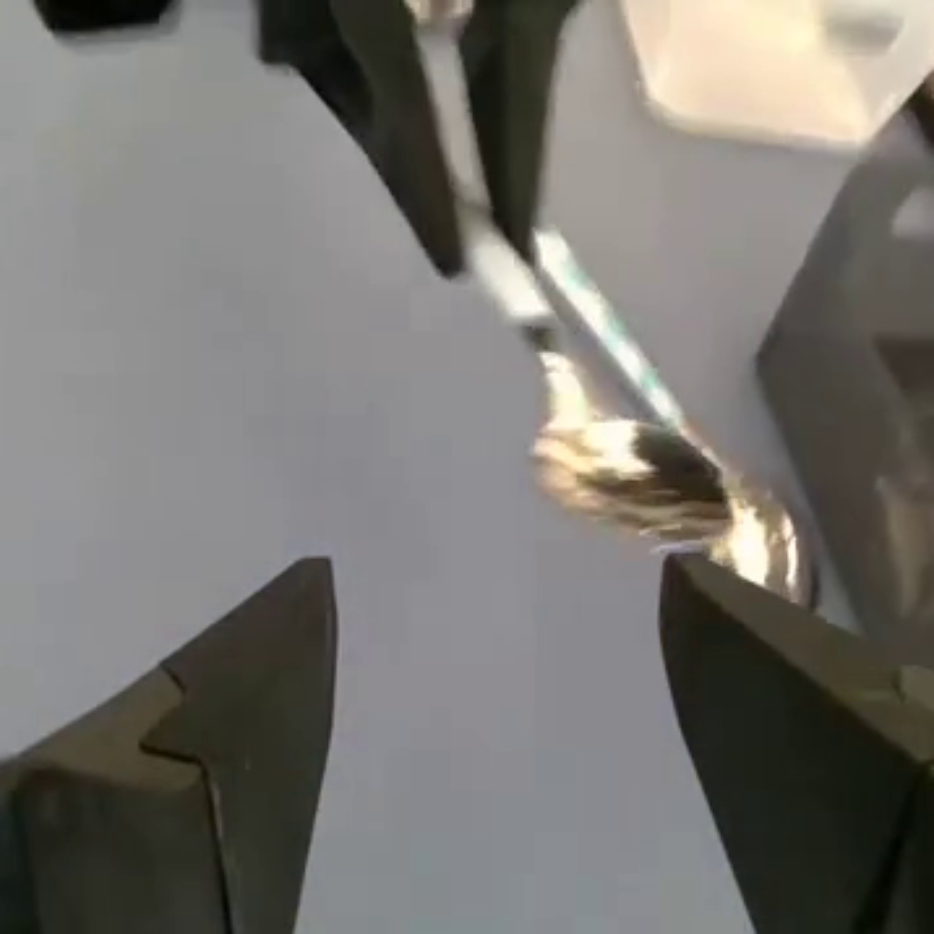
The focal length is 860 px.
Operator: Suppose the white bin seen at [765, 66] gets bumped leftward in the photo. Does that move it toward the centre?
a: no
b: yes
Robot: b
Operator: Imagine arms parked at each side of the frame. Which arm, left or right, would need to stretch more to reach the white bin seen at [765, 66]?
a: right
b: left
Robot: b
